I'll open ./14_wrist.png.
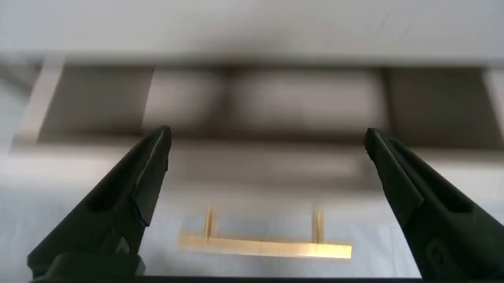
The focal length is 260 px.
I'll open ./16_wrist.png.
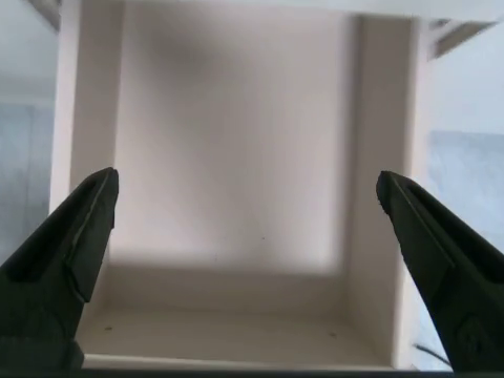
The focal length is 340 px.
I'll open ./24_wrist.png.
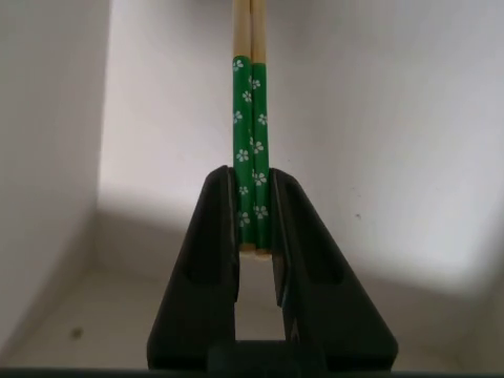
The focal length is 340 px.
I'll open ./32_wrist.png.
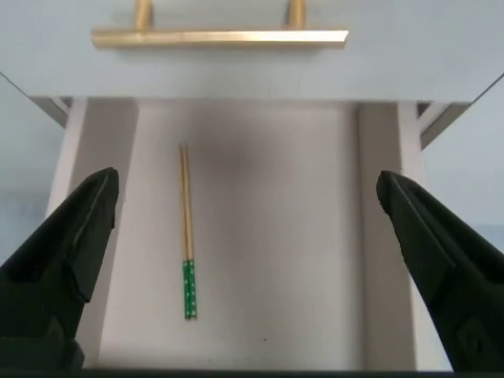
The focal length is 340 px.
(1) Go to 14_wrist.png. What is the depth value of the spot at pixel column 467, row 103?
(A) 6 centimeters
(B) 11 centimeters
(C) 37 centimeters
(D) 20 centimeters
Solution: D
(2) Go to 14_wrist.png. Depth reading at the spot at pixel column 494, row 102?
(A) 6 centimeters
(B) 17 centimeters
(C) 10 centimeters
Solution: B
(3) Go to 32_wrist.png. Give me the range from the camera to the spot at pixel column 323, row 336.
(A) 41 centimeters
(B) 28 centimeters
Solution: A
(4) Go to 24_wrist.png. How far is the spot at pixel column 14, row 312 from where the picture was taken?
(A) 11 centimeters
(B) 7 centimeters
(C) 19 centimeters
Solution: C
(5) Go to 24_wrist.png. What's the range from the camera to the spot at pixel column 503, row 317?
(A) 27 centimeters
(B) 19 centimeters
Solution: A
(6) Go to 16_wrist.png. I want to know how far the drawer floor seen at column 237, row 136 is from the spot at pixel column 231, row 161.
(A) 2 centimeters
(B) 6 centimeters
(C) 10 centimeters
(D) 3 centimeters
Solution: D
